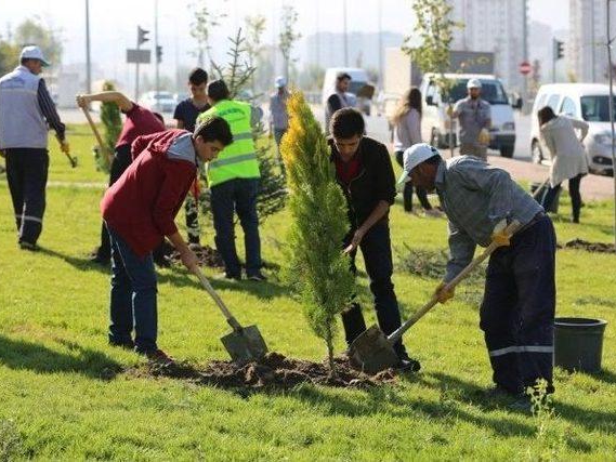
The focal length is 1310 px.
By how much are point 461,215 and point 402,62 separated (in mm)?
38682

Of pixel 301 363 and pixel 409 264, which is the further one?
pixel 409 264

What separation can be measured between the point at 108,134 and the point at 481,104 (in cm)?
617

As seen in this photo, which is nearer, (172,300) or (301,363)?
(301,363)

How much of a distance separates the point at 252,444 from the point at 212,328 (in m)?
3.51

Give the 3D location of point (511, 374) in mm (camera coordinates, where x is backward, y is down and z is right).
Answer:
(-8117, 892, 1260)

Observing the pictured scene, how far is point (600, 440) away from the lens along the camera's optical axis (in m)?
7.03

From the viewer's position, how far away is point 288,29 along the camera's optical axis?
2168 inches

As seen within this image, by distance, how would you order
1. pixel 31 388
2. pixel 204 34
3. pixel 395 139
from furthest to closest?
pixel 204 34, pixel 395 139, pixel 31 388

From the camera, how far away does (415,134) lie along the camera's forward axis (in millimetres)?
18666

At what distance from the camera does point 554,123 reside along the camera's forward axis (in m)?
17.8

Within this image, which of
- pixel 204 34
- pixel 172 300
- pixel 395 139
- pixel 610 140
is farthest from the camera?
pixel 204 34

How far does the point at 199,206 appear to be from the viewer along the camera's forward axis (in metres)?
14.0

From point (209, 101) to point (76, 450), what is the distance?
6.27m

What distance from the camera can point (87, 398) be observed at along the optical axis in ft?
24.5

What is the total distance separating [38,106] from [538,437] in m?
8.99

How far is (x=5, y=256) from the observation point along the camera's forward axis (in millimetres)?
13684

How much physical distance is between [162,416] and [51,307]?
151 inches

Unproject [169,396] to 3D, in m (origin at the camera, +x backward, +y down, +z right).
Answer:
(-7.56, 0.96, -0.80)

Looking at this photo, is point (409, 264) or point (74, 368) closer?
point (74, 368)

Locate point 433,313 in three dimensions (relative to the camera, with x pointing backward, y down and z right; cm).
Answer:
(-1120, 70, 107)

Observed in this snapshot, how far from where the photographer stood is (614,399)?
8168 mm

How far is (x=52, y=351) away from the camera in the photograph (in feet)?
29.2
